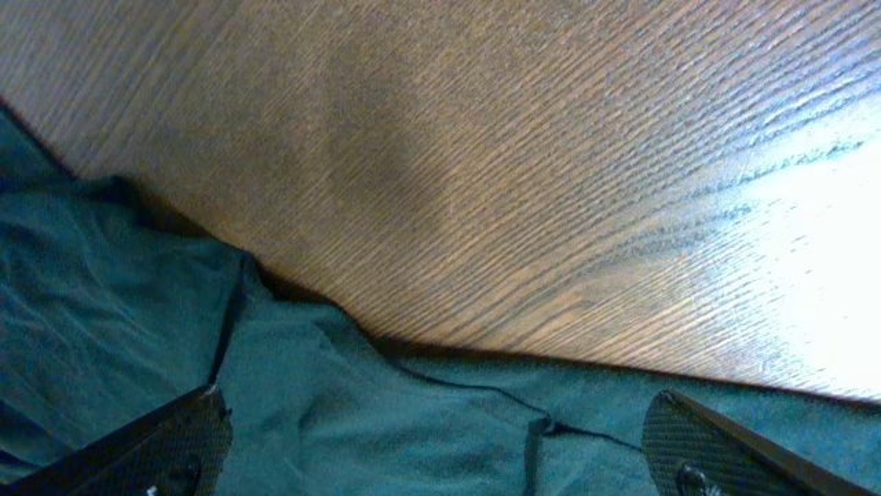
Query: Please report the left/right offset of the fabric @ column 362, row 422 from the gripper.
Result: Approximately 36 millimeters left.
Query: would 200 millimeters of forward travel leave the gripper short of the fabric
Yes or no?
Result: no
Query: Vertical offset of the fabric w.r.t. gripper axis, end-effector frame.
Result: It's 96 millimeters down.
